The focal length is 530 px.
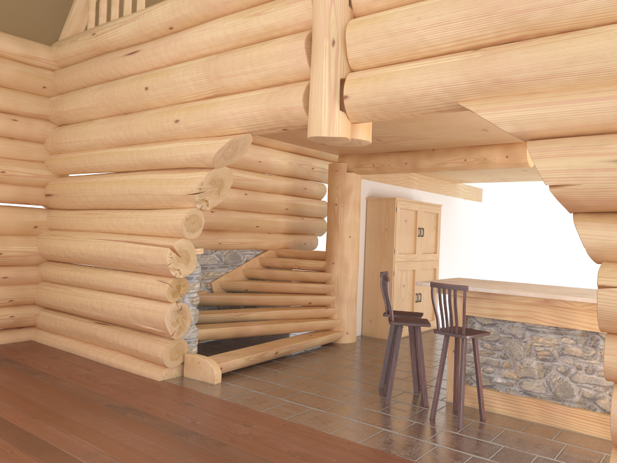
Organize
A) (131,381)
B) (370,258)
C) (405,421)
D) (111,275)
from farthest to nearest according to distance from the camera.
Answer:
(370,258)
(111,275)
(131,381)
(405,421)

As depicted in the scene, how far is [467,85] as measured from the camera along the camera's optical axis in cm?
397

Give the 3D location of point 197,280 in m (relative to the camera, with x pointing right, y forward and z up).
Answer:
(-1.36, 6.53, -0.59)

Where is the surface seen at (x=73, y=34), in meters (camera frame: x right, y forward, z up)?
(-3.49, 7.95, 2.94)

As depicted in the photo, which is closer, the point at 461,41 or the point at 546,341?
the point at 461,41

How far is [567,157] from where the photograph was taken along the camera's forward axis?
11.4ft

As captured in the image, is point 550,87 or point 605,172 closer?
point 605,172

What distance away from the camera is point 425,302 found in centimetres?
1004

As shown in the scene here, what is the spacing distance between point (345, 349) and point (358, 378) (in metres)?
1.63

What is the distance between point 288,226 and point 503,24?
6.13 m

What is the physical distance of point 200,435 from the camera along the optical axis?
451 cm

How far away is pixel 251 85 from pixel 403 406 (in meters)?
3.65

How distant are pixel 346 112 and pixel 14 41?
18.1 feet

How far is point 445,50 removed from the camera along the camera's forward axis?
420 centimetres

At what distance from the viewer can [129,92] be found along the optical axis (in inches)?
261

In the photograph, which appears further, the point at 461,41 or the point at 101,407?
the point at 101,407

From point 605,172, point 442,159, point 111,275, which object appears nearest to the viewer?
point 605,172

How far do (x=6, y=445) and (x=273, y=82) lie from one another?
3901mm

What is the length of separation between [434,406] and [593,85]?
317 cm

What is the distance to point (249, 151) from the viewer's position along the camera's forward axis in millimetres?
8709

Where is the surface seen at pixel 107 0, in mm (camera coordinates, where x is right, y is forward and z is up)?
(-3035, 8069, 3480)

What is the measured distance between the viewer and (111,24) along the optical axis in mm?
7030

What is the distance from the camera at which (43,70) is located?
26.0 ft
